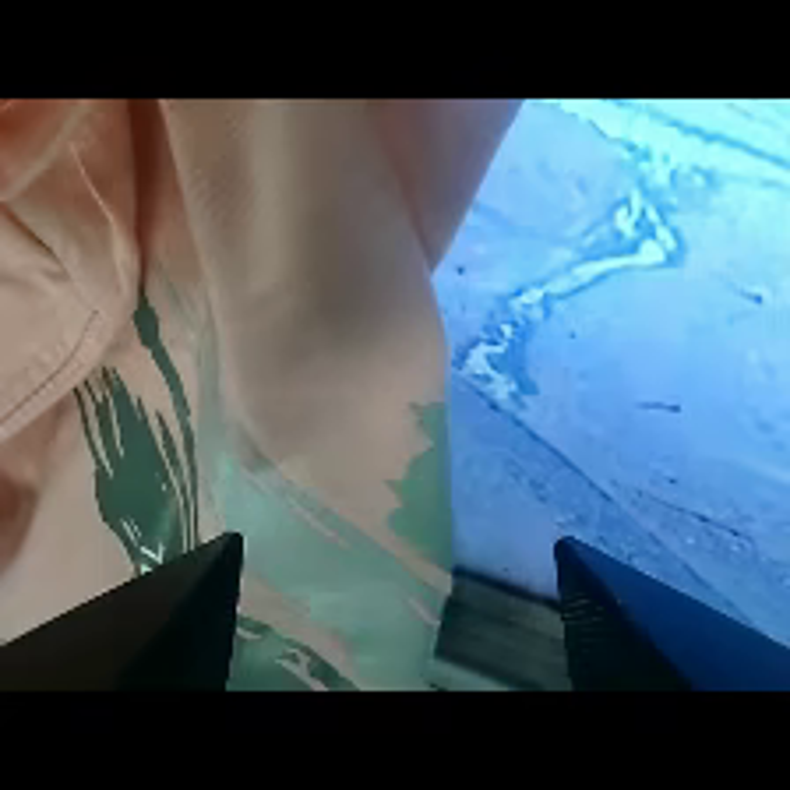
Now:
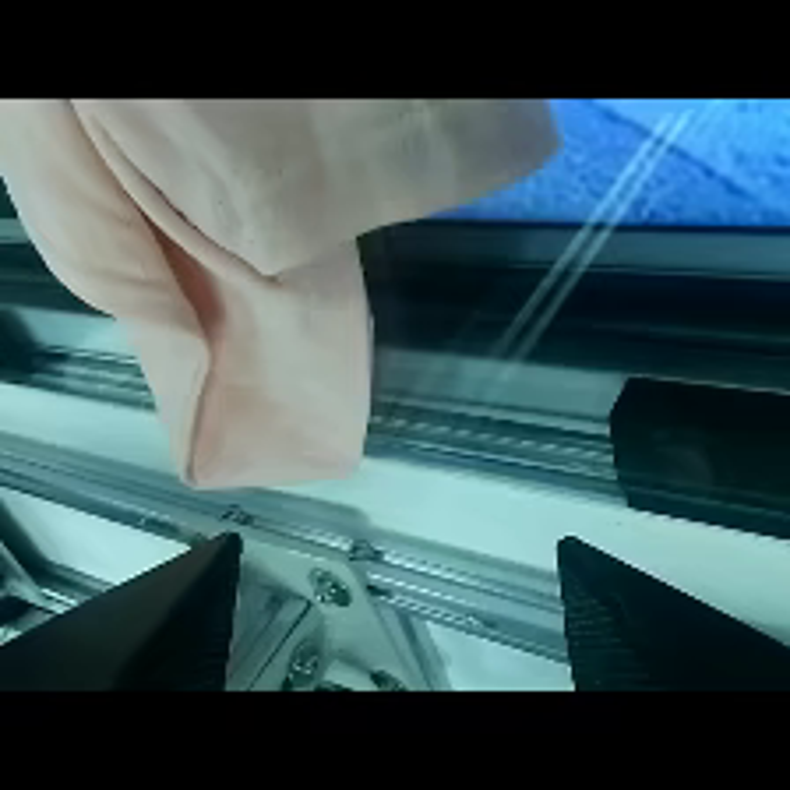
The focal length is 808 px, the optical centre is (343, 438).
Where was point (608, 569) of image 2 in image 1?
on the gripper
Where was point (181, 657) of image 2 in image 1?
on the gripper
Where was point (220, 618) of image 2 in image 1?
on the gripper
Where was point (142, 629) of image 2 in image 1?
on the gripper
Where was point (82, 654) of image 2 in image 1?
on the gripper
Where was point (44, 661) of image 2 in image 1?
on the gripper
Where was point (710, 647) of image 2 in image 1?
on the gripper
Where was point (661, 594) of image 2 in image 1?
on the gripper
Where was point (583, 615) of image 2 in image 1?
on the gripper
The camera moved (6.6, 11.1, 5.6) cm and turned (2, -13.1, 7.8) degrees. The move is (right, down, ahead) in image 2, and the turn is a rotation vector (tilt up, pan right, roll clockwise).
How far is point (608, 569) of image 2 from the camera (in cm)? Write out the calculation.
In image 1: it moves with the camera, so can't triangulate
Estimated depth ≈ 14.3 cm
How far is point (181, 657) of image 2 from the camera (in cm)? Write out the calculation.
In image 1: it moves with the camera, so can't triangulate
Estimated depth ≈ 13.5 cm
